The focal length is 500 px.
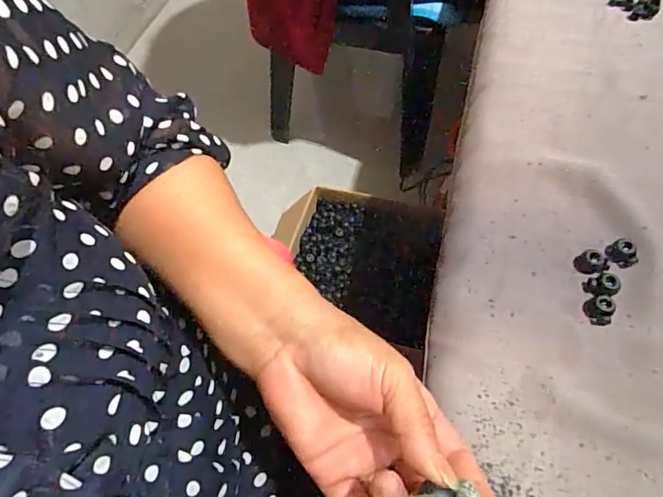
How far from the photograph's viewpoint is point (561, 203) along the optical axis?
38.5cm

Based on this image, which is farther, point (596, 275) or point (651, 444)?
point (596, 275)

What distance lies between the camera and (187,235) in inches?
11.77

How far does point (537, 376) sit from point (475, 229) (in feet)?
0.38

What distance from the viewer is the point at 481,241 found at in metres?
0.37

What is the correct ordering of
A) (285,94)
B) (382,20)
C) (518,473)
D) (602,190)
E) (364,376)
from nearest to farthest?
(364,376) → (518,473) → (602,190) → (382,20) → (285,94)

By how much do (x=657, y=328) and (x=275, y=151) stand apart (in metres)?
0.95

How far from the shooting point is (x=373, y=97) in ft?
3.25

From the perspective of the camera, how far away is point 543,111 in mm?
437

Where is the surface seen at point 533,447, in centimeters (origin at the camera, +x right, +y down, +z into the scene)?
(12.0, 11.8, 29.9)

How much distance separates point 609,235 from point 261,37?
76.3 centimetres

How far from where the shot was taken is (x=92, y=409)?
0.20 meters

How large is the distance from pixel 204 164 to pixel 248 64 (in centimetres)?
137.8

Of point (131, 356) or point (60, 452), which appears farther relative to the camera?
point (131, 356)

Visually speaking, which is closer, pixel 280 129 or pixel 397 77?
pixel 397 77

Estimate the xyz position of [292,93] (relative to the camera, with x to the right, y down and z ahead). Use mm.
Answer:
(-83, -325, 1058)

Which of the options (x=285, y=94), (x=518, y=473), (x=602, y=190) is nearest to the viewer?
(x=518, y=473)

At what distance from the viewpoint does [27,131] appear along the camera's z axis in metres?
0.21

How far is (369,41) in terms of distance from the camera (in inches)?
35.30

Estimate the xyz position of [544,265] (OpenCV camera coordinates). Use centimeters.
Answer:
(15.3, 1.2, 36.2)

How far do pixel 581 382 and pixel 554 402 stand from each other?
0.02m

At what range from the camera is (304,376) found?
26.0 centimetres

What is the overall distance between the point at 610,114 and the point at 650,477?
29.1cm
